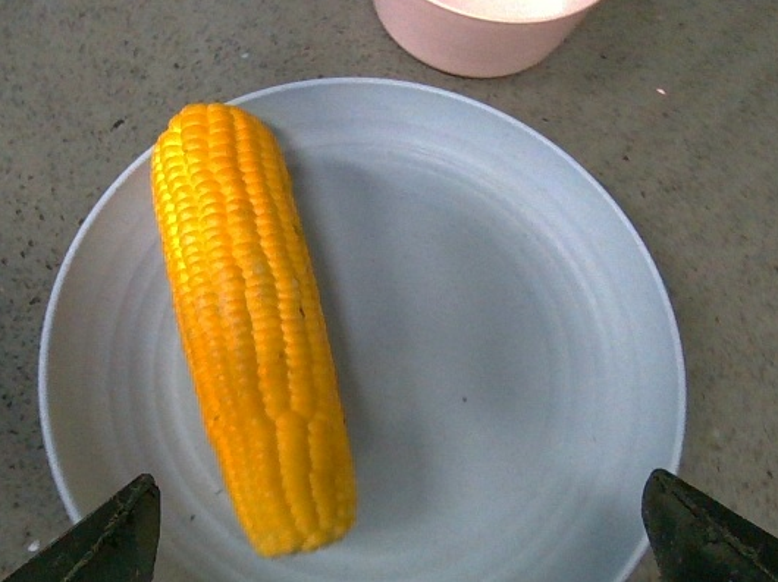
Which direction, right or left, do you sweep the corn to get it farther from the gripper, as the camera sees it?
left

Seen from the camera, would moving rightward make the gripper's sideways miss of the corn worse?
yes

